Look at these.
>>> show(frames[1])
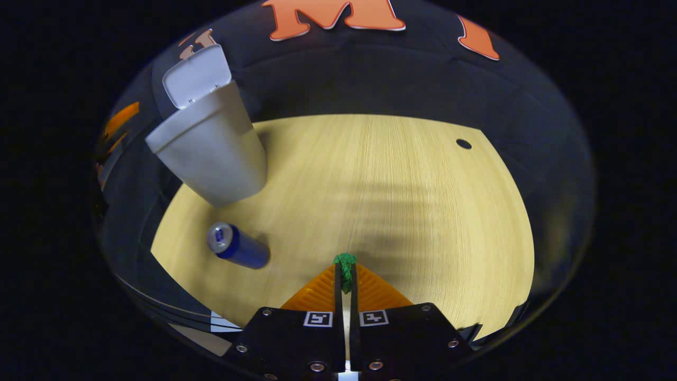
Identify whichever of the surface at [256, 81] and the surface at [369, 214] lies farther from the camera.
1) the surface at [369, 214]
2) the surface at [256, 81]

2)

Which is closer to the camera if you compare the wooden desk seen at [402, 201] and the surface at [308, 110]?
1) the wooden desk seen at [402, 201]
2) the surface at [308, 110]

1)

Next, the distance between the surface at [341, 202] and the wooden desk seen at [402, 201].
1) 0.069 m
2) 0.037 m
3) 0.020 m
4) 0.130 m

4)

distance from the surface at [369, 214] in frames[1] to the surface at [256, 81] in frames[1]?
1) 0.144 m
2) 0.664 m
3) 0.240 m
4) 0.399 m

2)

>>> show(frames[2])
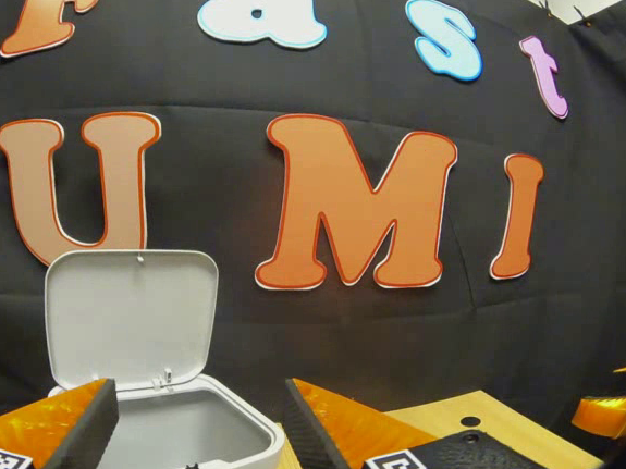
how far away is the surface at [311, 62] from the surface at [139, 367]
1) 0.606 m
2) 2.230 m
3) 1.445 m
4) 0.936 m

1)

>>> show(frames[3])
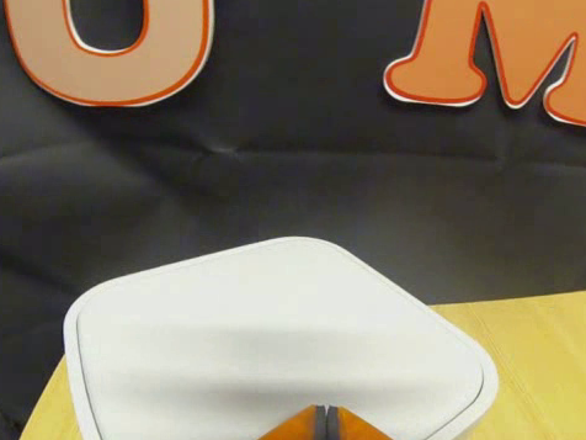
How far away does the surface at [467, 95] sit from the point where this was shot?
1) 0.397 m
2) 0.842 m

1)

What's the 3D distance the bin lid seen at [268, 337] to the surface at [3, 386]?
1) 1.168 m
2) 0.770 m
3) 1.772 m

2)

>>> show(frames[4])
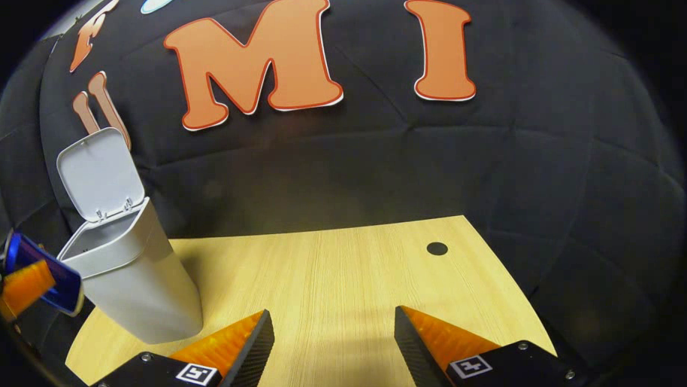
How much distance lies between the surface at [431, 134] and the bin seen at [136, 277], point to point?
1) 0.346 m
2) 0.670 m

2)

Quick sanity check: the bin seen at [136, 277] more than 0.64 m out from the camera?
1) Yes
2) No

2)

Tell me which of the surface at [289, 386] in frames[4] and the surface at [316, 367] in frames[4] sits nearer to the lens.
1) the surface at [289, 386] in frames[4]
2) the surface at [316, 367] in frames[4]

1)

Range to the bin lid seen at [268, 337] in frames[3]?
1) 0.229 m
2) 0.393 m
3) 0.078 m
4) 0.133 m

1)

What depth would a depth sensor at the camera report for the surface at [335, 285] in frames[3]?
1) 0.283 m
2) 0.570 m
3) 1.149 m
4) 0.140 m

1)

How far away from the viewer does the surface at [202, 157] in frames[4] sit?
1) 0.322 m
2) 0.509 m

2)

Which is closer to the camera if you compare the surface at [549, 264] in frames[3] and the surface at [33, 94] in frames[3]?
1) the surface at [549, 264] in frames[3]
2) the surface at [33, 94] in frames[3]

2)

